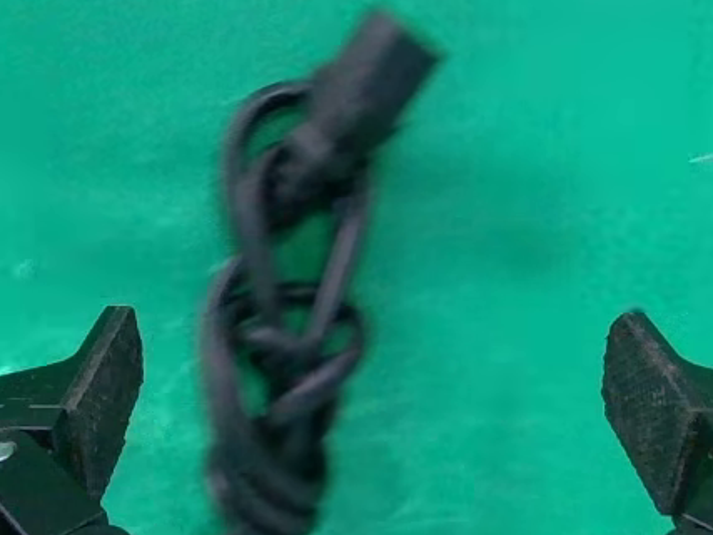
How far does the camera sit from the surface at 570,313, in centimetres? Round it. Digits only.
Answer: 22
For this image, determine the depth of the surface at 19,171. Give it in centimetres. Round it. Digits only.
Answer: 20
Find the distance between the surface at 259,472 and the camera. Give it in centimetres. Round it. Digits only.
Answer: 18
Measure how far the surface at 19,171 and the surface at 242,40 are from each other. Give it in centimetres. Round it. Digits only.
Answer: 7
